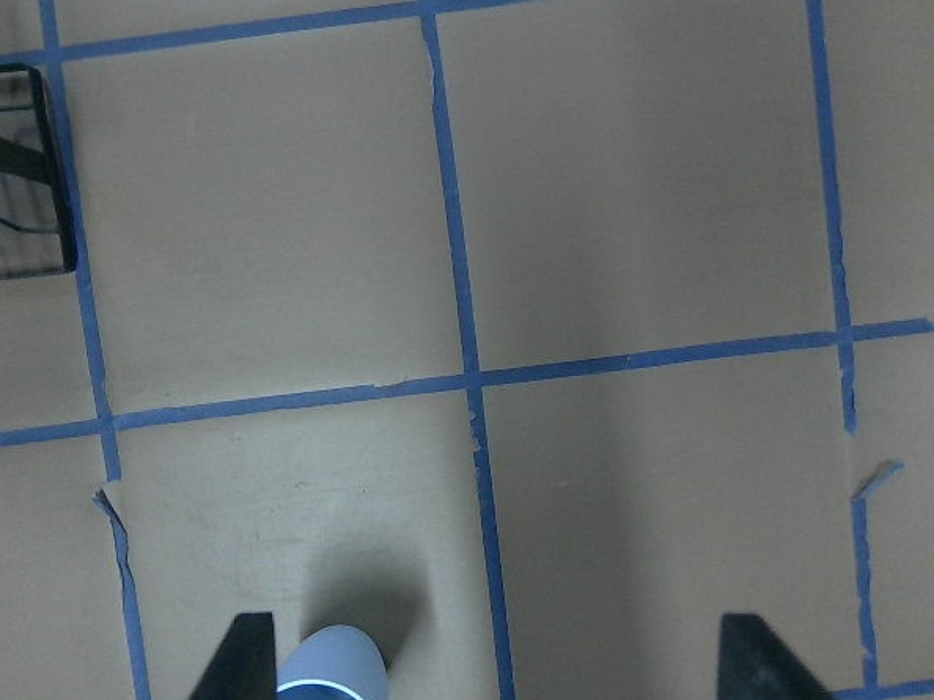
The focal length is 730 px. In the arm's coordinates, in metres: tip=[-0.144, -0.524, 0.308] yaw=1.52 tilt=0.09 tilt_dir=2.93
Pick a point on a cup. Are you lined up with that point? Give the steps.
Cup: pixel (353, 659)
Spot straight below the gripper: (451, 447)
Error right in the image ~ -0.061 m
Error up in the image ~ -0.117 m
Image right, in the arm's axes = (cos(yaw), sin(yaw)) = (cos(1.52), sin(1.52)) = (0.051, 0.999)
Image up, in the arm's axes = (-sin(yaw), cos(yaw)) = (-0.999, 0.051)
Move = error right * image right + error up * image up = -0.061 * (0.051, 0.999) + (-0.117) * (-0.999, 0.051) = (0.114, -0.067) m
Goal = tip + move = (-0.144, -0.524) + (0.114, -0.067) = (-0.030, -0.591) m
Length of the move = sqrt(0.114**2 + (-0.067)**2) = 0.132 m
Lined up (within 0.02 m)? 0.132 >= 0.02, so no
